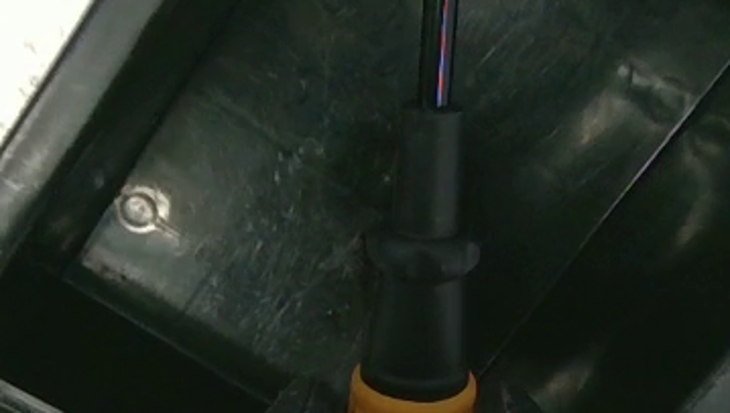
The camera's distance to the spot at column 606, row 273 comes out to 7.7 in.
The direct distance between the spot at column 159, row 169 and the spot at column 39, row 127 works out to 3.1 in.
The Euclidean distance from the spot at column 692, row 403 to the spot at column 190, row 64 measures 4.8 in.
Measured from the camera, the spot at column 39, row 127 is 5.0 in away.
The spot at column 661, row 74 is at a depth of 8.0 in.
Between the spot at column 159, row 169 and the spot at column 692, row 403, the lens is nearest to the spot at column 692, row 403.
